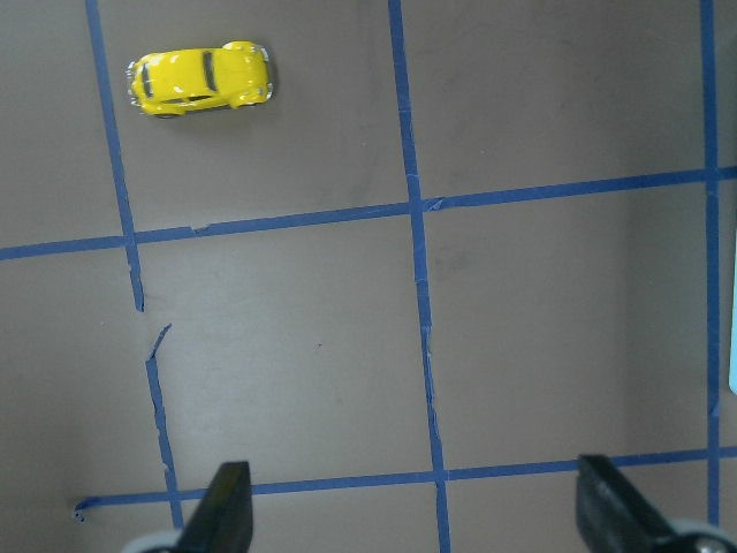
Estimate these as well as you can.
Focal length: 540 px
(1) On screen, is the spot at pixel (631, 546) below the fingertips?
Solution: yes
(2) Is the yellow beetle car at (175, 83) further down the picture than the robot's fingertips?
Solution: no
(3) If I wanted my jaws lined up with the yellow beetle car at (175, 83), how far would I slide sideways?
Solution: left 6.3 inches
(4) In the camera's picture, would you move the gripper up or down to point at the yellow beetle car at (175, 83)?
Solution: up
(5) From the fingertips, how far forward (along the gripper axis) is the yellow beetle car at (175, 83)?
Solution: 10.5 inches
